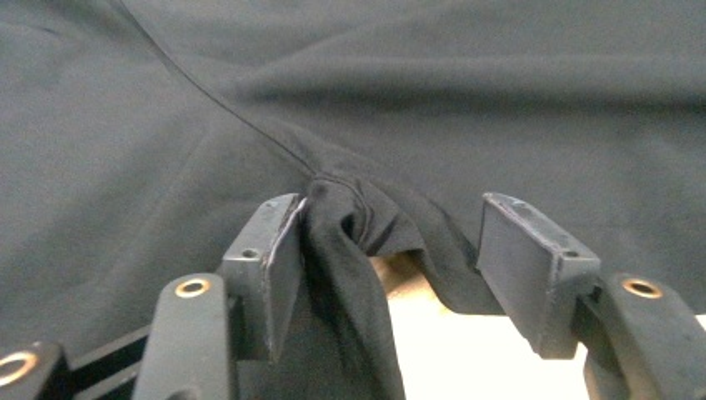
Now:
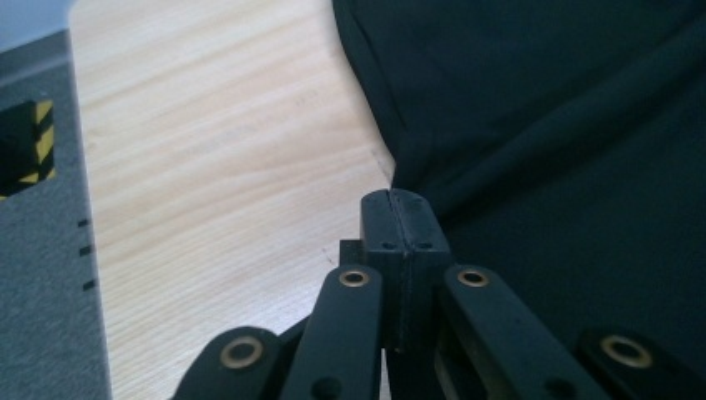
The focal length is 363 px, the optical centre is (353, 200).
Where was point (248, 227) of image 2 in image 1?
out of view
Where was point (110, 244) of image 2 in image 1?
out of view
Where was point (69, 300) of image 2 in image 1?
out of view
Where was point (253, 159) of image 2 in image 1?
out of view
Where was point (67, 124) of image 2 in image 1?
out of view
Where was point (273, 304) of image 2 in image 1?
out of view
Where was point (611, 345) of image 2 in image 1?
on the gripper
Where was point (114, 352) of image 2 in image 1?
out of view
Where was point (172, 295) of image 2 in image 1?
out of view
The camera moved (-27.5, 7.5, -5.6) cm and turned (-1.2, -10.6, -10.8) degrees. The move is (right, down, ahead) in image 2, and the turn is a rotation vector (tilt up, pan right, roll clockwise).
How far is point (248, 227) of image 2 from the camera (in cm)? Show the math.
In image 1: out of view, so can't triangulate
Estimated depth ≈ 17.8 cm
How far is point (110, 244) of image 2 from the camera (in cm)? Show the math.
In image 1: out of view, so can't triangulate
Estimated depth ≈ 18.4 cm
